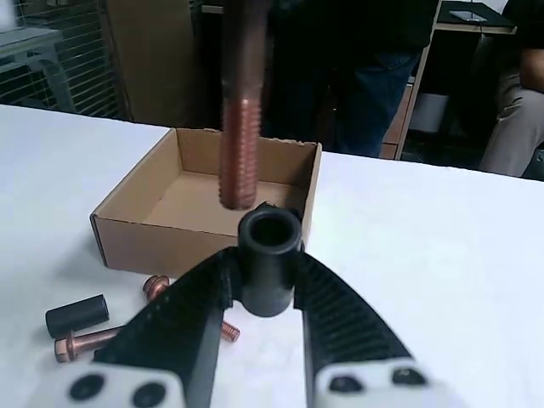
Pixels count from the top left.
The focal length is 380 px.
Along the optical axis, point <457, 171> is offset behind point <434, 339> by 190 mm.
Along the optical axis, point <447, 189> is offset behind point <70, 229> by 81 mm.
Along the optical axis, point <206, 189> is offset behind point <123, 244> by 113 mm.
Point <258, 254> sits 113 mm from the camera.
The straight-line distance between point <70, 229> and point <447, 189> is 375 mm.
The direct distance between point <123, 244> and point <258, 254> works out to 200 mm.
